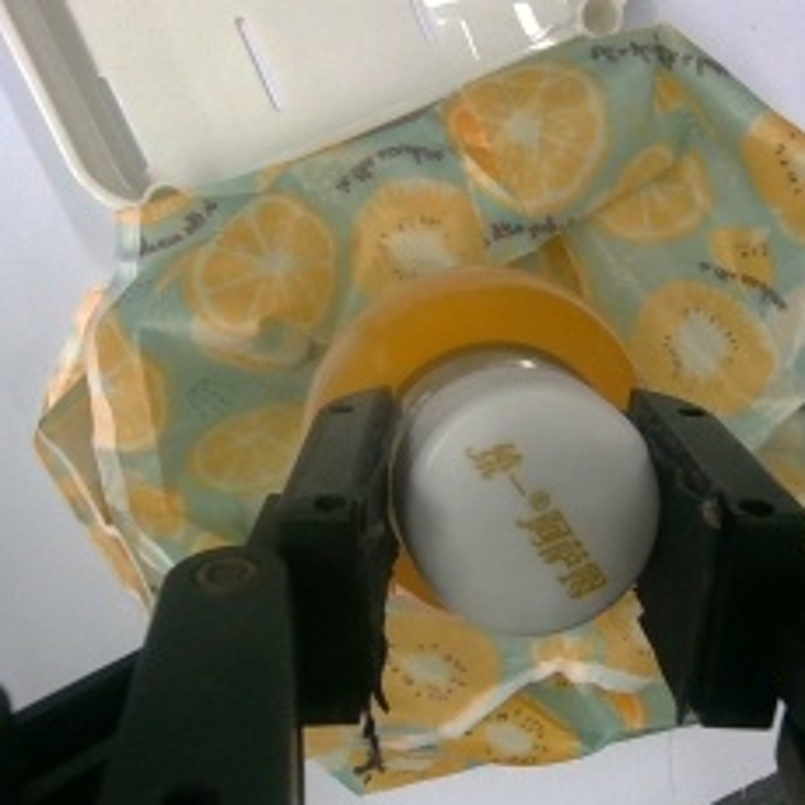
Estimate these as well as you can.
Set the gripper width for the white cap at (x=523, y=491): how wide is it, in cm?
3.1 cm

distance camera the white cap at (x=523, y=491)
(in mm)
88 mm

